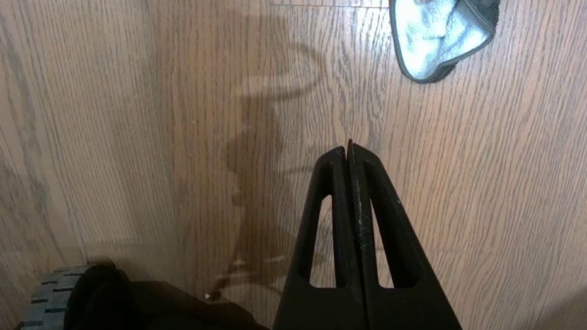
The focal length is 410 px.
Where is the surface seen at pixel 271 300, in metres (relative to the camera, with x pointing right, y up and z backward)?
(-0.032, -0.188, -0.564)

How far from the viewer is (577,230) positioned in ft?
1.63

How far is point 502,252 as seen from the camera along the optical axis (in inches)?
20.35

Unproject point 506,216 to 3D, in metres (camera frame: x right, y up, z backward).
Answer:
(0.268, -0.065, -0.497)

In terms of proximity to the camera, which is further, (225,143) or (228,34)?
(225,143)

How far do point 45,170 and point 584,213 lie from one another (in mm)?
672

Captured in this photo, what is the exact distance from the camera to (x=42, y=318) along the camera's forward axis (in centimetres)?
44.5

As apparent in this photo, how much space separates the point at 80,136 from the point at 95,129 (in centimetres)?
2.2

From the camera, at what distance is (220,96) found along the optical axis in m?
0.46

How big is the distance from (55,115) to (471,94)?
47.5 centimetres

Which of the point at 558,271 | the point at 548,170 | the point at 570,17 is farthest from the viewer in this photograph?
the point at 558,271

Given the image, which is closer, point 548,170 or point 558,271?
point 548,170

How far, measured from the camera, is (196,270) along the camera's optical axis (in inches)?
21.66

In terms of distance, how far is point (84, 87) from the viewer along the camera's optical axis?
1.525 feet

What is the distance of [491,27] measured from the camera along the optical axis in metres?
0.37

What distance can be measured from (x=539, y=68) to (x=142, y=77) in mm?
434

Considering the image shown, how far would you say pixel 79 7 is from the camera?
0.43 metres

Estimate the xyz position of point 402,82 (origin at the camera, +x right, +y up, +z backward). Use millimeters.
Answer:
(118, 90, -441)

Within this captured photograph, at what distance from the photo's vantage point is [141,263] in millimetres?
552

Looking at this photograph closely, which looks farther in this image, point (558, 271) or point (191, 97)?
point (558, 271)

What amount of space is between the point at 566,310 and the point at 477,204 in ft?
0.74

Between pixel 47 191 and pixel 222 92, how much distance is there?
0.866ft

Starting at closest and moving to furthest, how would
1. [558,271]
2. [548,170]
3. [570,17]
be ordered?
[570,17]
[548,170]
[558,271]
